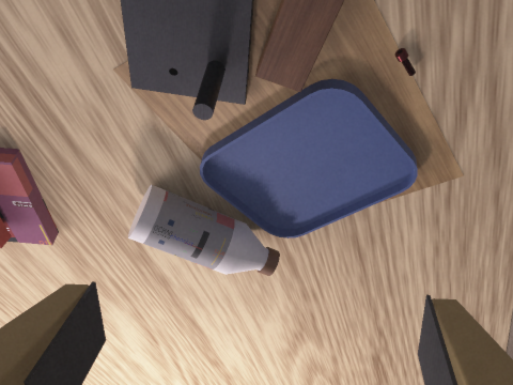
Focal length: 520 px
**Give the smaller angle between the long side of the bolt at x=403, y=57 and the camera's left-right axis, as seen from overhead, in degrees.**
53

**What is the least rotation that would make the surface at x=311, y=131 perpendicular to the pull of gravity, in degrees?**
0

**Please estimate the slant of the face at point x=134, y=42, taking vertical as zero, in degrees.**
90

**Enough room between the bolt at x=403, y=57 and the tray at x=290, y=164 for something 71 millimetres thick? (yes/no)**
no

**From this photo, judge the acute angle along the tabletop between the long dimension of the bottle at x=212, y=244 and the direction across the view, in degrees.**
27

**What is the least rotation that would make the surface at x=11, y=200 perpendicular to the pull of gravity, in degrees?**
0

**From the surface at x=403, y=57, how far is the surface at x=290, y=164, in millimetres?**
155

